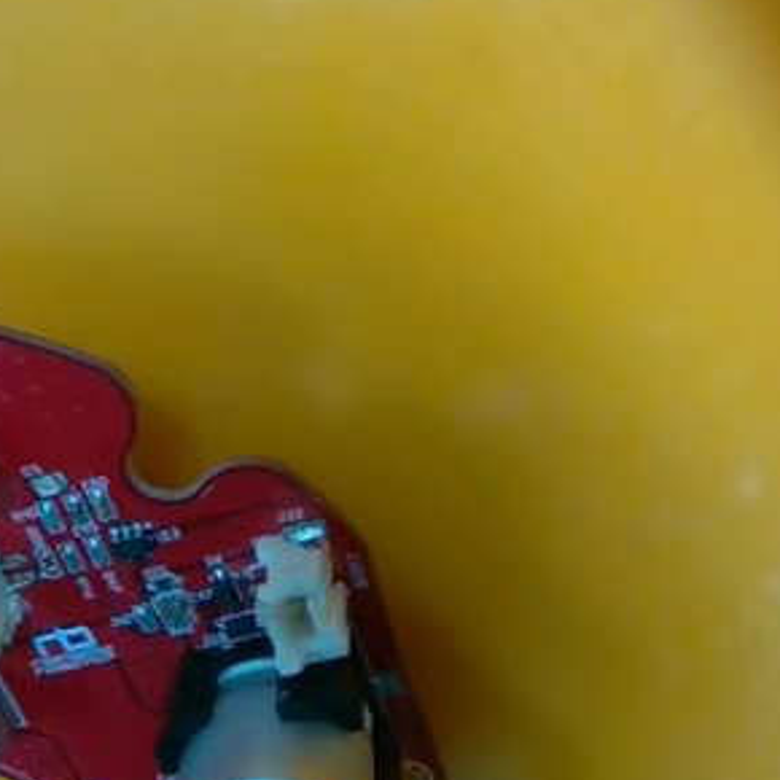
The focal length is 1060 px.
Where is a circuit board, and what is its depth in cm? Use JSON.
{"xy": [103, 601], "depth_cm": 9.6}
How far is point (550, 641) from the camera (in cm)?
10.2
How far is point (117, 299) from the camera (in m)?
0.091
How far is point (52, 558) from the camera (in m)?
0.095
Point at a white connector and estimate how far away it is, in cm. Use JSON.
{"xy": [302, 606], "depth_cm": 9.2}
